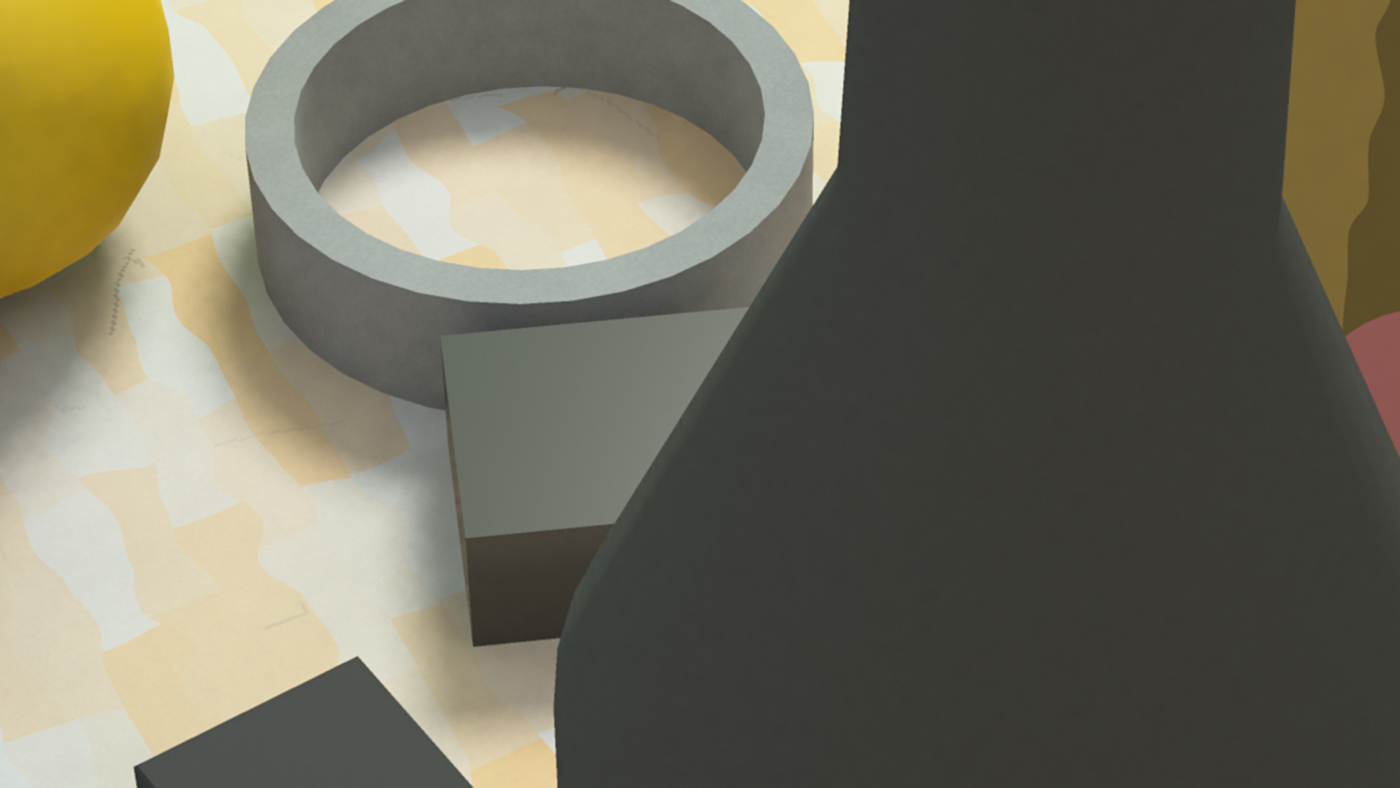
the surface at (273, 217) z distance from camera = 61 cm
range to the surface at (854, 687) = 28 cm
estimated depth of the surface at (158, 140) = 62 cm
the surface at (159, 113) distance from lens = 61 cm
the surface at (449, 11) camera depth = 66 cm
